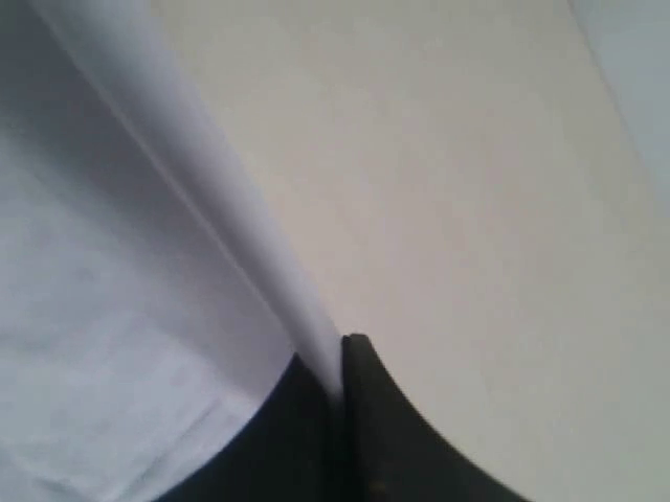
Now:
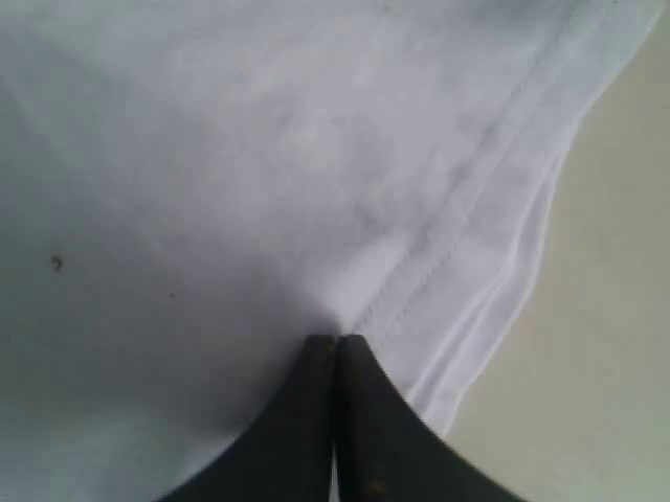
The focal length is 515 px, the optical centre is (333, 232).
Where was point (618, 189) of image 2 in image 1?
[435, 233]
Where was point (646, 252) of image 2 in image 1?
[438, 277]
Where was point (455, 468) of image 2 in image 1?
on the gripper
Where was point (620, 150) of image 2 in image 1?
[445, 209]
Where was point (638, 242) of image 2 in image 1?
[435, 269]
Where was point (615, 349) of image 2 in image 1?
[398, 328]
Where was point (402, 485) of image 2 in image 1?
on the gripper
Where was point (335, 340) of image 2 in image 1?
on the gripper
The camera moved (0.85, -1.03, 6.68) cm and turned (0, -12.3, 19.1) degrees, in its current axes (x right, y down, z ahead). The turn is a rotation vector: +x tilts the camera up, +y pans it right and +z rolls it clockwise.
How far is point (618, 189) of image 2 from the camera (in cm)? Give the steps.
In image 1: (435, 233)
Lens distortion: small
Without the rotation = (435, 233) rotated by (0, 12.3, -19.1) degrees = (549, 178)
Shift in x = 549 - 618 = -69 px
Pixels from centre = 549 - 333 = 216 px
Depth = (focal length * move right - pixels from centre * move ahead) / shift = (515 * 0.85 - 216 * 6.68) / (-69) = (437.75 - 1442.88) / (-69) = -1005.13 / (-69) = 14.6 cm
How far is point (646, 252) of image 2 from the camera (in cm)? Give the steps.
In image 1: (438, 277)
Lens distortion: small
Without the rotation = (438, 277) rotated by (0, 12.3, -19.1) degrees = (568, 222)
Shift in x = 568 - 646 = -78 px
Pixels from centre = 568 - 333 = 235 px
Depth = (focal length * move right - pixels from centre * move ahead) / shift = (515 * 0.85 - 235 * 6.68) / (-78) = (437.75 - 1569.8) / (-78) = -1132.05 / (-78) = 14.5 cm
